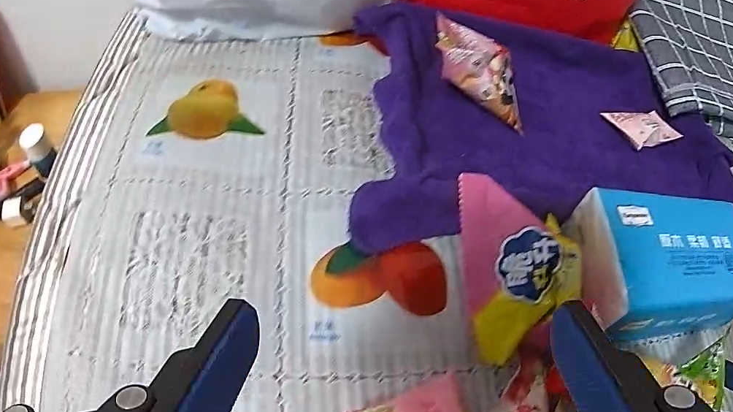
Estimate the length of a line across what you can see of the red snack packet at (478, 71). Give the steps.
Physical span ~ 4.7 cm
Edge pixels: (464, 92), (499, 44)
Apparent span = sqrt((499 - 464)**2 + (92 - 44)**2) = 59 px
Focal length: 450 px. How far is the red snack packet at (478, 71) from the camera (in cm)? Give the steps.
Depth = focal length * physical span / apparent span = 450 * 4.7 / 59 = 35.8 cm
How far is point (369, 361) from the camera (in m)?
0.234
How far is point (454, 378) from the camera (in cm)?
23.6
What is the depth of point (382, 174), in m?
0.311
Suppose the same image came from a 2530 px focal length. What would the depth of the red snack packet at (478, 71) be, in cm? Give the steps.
Depth = focal length * physical span / apparent span = 2530 * 4.7 / 59 = 201.5 cm
